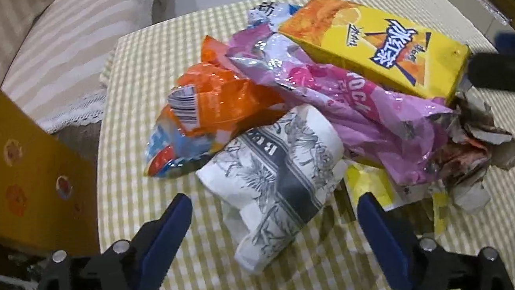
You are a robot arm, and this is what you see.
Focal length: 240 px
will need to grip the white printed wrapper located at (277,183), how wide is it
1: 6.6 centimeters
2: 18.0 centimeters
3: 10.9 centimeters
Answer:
1
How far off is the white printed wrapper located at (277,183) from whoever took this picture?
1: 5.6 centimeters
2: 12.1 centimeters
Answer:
2
